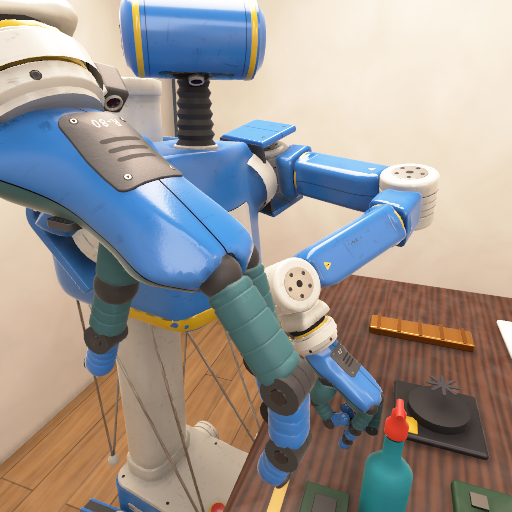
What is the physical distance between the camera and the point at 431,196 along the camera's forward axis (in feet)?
2.146

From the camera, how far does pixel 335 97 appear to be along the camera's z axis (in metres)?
1.869

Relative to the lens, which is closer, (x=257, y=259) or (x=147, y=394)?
(x=257, y=259)

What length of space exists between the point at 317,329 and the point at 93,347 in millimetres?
328

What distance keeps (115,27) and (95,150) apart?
6.201 ft

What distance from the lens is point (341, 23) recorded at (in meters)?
1.757

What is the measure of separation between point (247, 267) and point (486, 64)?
1923 millimetres

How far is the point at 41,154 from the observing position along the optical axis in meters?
0.144

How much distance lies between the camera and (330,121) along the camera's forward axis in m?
1.914

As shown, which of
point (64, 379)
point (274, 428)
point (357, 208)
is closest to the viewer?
point (274, 428)

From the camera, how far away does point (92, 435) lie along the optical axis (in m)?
1.579

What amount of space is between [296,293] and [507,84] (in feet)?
5.541

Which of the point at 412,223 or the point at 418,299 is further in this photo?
the point at 418,299

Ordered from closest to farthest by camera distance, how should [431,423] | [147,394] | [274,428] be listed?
[274,428]
[431,423]
[147,394]

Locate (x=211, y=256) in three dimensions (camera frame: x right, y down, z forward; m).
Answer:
(-0.016, 0.000, 0.142)

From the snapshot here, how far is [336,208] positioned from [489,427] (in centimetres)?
148.6

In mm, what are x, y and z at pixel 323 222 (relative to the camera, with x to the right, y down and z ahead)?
(355, -176, 2100)

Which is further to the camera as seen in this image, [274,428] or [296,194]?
[296,194]

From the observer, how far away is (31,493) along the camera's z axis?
1347mm

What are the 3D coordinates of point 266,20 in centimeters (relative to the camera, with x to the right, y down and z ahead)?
(4.9, -109.4, 185.3)

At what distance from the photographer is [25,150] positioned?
14.3 cm

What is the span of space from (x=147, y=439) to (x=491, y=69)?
1853 mm

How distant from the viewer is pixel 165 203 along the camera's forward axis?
5.71 inches
